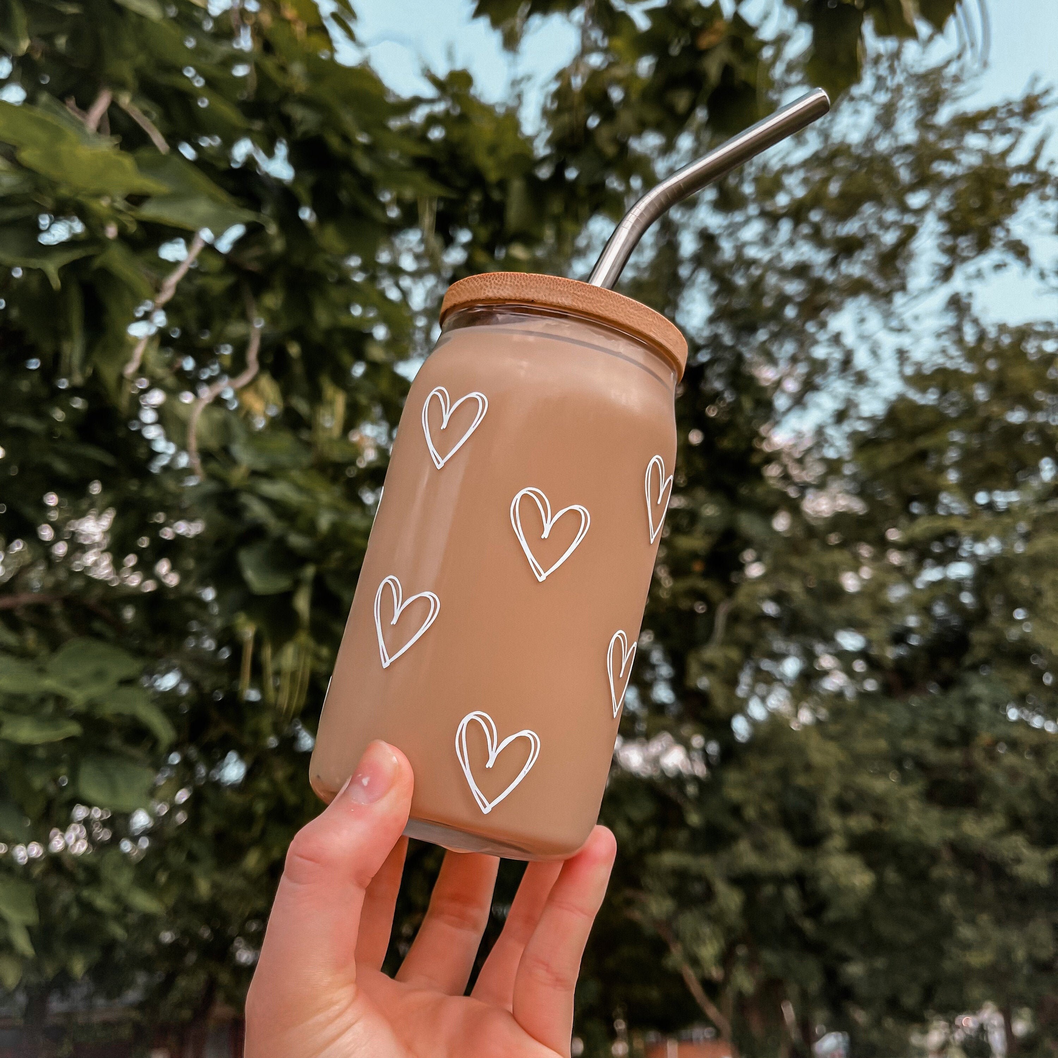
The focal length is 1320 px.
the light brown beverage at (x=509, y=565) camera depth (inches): 13.4
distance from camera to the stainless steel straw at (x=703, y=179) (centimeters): 38.4
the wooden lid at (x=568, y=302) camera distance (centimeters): 34.8
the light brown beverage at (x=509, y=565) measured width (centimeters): 7.2
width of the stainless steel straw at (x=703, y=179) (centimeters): 0.7
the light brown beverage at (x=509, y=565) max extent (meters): 0.150
